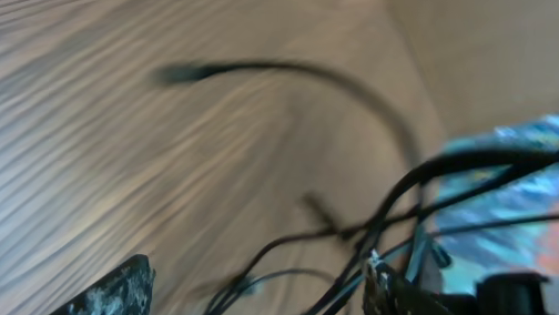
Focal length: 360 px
### I'd like the distance from the camera to the spot at pixel (547, 139). (in cm)
84.7 centimetres

### If I'm looking through this camera, how far away is the spot at pixel (502, 204) in cm?
99.7 centimetres

### Between the spot at pixel (18, 139) and the spot at pixel (393, 308), which is nearer the lens?
The spot at pixel (393, 308)

### Is it more than 3 centimetres from the camera to the spot at pixel (89, 314)?
Yes

### Give me the range from the camera to the spot at pixel (34, 230). (in cm)
19.8 centimetres

### How far does the camera sit from the spot at pixel (336, 242) in cm?
42.8 centimetres

### So how far is the spot at pixel (502, 204) from the spot at pixel (393, 308) in cm?
108.8 centimetres

